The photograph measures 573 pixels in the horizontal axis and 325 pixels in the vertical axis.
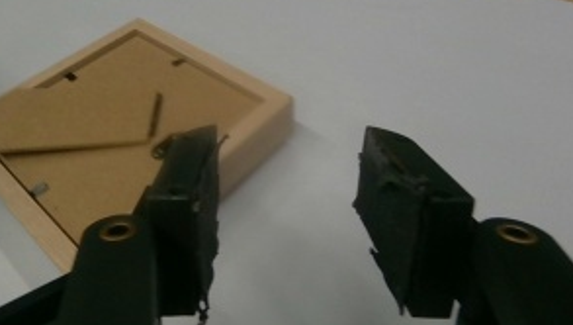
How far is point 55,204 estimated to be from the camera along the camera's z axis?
164 mm

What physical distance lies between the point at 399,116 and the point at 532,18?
137mm

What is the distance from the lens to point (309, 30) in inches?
11.30

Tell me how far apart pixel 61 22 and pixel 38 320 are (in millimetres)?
302

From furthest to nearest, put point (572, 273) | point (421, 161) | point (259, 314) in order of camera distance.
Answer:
point (259, 314) > point (421, 161) > point (572, 273)

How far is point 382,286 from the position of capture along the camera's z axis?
0.172 meters

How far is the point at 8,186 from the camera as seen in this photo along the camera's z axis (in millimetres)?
165

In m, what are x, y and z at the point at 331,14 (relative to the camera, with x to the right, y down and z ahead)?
(0.031, -0.104, 0.298)

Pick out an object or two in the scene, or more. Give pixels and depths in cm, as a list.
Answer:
- small clips [69,79]: 21.8 cm

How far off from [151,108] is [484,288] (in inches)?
6.50

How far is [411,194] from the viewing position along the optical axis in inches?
3.09

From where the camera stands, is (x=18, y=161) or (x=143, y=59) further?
(x=143, y=59)

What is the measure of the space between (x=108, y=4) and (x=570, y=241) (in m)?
0.326

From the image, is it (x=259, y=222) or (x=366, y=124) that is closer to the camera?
(x=259, y=222)

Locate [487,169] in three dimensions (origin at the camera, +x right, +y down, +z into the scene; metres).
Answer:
(0.094, 0.003, 0.209)

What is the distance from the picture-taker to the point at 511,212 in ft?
0.636

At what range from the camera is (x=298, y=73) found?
0.257m

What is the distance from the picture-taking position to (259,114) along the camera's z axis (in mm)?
191
